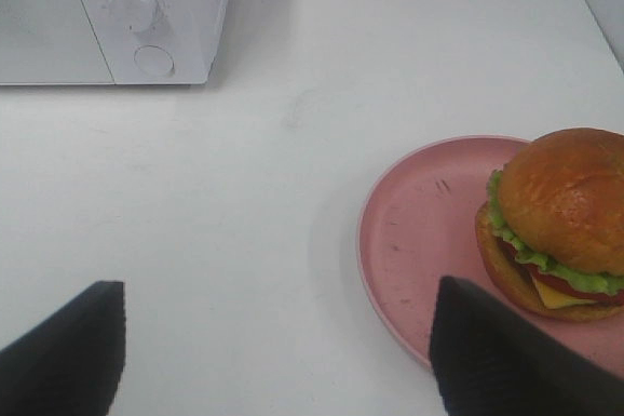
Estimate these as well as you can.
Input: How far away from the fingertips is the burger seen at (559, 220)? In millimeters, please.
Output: roughly 259 mm
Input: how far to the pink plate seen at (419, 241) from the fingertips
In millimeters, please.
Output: roughly 301 mm
